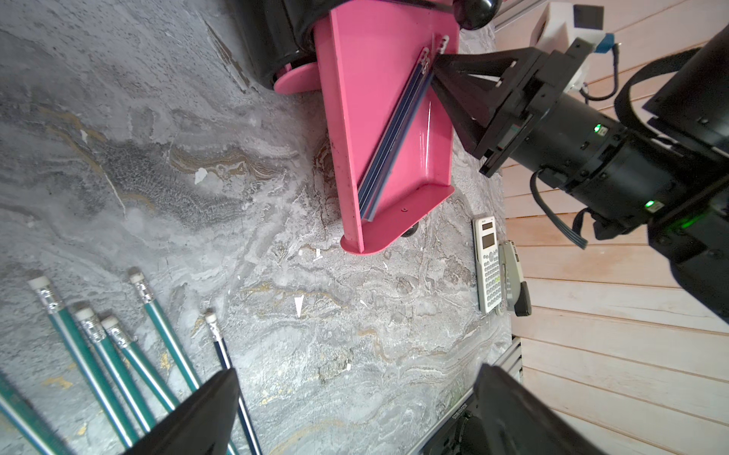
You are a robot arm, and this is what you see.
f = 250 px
Q: lateral/vertical alignment correction for the bottom pink tray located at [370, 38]
(A) right 10 millimetres / down 126 millimetres
(B) right 10 millimetres / up 126 millimetres
A: (B)
Q: How far in the gripper's pointing direction does the bottom pink tray lie beyond the fingertips?
(A) 188 millimetres
(B) 339 millimetres
A: (A)
